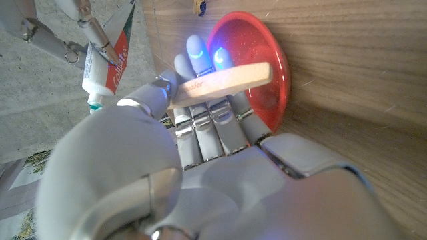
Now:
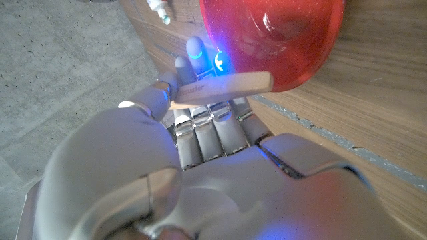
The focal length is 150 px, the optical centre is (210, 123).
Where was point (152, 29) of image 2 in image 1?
[168, 68]
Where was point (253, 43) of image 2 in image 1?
hidden
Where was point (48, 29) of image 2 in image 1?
[82, 39]
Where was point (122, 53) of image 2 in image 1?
[135, 77]
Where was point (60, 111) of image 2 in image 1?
[54, 105]
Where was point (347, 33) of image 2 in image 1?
[300, 117]
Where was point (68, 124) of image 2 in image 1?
[55, 119]
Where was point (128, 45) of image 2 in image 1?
[143, 72]
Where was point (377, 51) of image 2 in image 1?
[318, 137]
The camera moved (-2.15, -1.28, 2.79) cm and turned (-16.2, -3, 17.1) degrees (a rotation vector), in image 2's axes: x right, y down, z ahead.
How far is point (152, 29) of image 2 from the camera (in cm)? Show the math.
In image 1: (168, 68)
Lens distortion: small, but non-square pixels can throw off triangulation
Depth by eye ≈ 57.0 cm
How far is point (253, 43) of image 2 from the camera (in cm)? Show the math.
In image 1: hidden, so can't triangulate
Depth by eye ≈ 21.6 cm
